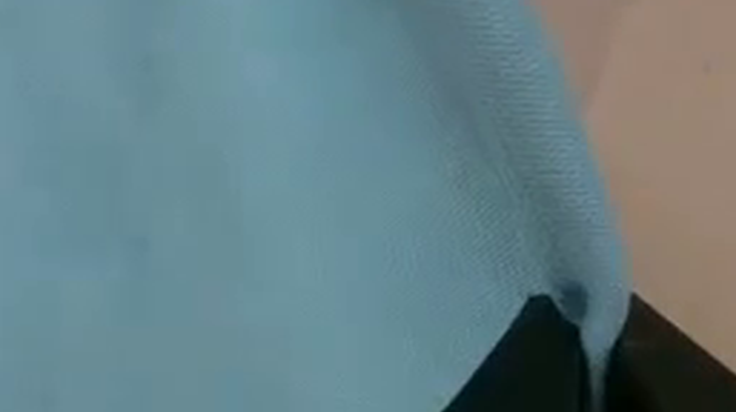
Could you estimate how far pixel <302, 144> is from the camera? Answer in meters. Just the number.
0.141
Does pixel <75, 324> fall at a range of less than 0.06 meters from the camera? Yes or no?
no
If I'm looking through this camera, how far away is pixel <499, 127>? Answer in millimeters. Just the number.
138
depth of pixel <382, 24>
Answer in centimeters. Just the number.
14.1
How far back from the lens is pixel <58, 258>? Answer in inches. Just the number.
5.4
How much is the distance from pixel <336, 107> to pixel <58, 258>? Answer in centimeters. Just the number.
4.5
